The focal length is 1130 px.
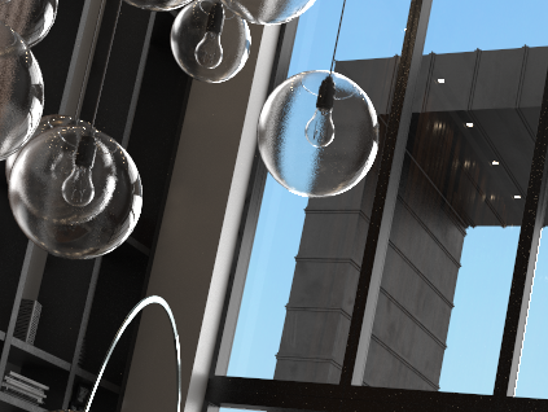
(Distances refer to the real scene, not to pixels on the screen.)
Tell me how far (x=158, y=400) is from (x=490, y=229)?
2021 mm

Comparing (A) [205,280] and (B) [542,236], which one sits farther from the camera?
(A) [205,280]

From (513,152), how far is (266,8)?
426 centimetres

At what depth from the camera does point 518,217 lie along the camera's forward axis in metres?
5.98

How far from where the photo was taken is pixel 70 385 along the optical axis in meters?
5.98

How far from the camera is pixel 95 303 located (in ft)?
21.9

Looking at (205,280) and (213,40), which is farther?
(205,280)

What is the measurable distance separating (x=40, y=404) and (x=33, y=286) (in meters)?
0.66

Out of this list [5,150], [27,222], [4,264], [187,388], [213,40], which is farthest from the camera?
[187,388]

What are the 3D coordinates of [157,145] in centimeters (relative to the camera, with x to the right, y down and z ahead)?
(-68, -33, 693)

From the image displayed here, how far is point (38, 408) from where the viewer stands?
576 centimetres

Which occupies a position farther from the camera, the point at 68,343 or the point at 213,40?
the point at 68,343

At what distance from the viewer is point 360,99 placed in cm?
222

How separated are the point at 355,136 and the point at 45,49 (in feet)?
14.1

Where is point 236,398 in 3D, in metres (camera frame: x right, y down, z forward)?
(-0.21, 1.04, 6.21)

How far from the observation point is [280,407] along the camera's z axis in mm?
6055

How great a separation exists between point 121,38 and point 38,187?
4.81 meters

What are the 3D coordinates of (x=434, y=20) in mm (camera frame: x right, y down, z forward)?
(908, -1015, 6739)

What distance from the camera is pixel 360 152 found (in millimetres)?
2207

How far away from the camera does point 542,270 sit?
19.0ft

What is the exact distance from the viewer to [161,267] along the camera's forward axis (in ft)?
21.7

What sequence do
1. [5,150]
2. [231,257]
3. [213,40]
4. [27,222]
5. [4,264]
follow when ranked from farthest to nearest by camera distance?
1. [231,257]
2. [4,264]
3. [213,40]
4. [27,222]
5. [5,150]

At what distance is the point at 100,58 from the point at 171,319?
2633 mm
